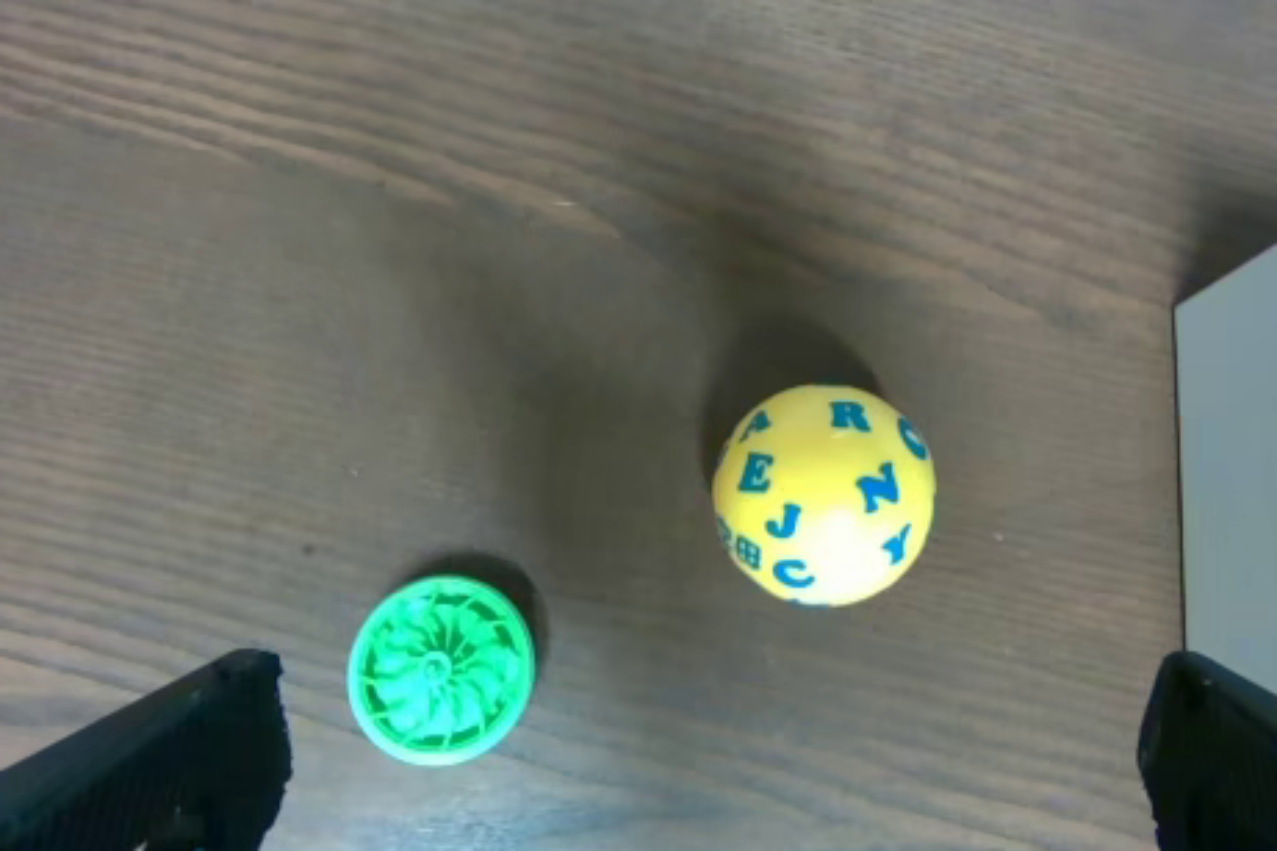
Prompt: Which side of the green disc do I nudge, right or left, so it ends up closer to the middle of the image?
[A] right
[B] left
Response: B

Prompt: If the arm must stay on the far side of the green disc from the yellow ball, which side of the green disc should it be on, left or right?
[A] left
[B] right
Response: A

